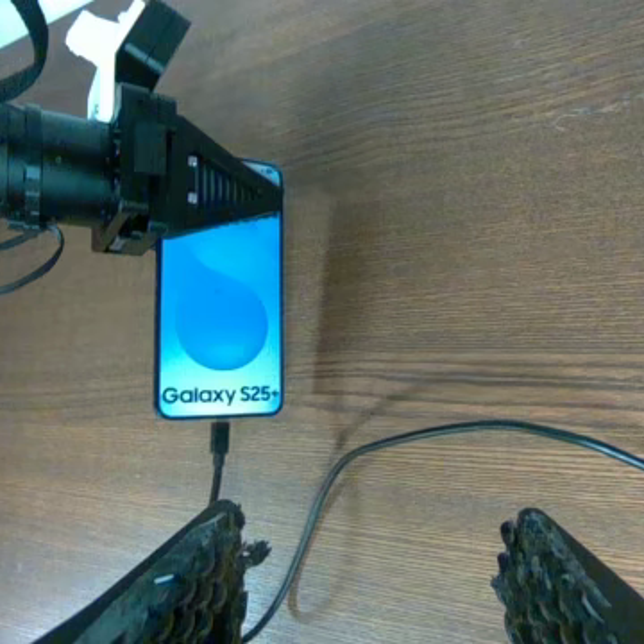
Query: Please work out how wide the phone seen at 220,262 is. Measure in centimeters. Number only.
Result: 7.0
